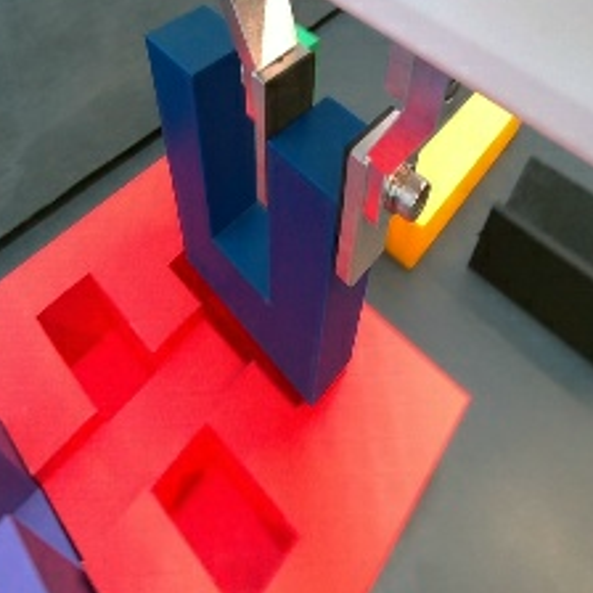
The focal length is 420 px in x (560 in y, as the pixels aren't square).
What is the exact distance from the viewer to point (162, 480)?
0.202 metres

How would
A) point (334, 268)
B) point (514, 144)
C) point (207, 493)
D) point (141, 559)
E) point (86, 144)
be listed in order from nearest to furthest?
point (334, 268), point (141, 559), point (207, 493), point (86, 144), point (514, 144)

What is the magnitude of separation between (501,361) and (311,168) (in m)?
0.220

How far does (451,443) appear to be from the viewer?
0.259 m

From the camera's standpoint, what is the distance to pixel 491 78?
0.220 ft

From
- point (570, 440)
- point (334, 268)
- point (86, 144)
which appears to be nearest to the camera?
point (334, 268)

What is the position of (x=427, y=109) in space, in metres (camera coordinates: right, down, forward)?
(0.032, -0.034, 0.100)

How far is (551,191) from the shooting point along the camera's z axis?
0.334 meters

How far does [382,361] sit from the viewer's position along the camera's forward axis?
223 millimetres

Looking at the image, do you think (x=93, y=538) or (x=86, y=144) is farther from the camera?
(x=86, y=144)

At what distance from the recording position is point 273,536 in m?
0.214

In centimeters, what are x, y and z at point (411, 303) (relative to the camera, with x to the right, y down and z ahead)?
(8.6, 0.4, 31.1)

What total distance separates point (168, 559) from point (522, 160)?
15.59 inches

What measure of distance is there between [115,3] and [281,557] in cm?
36.3

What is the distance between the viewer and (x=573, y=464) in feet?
0.839

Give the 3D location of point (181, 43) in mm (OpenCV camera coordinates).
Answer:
(-46, -75, 164)

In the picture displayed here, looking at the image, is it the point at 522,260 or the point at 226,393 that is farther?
the point at 522,260

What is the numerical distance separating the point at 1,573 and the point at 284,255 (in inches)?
4.60

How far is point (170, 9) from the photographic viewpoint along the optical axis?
39.2cm

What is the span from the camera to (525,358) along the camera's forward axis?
291 millimetres

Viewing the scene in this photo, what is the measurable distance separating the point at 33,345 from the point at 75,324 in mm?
34

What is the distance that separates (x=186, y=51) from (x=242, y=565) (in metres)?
0.184

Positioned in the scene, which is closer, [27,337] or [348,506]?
[348,506]
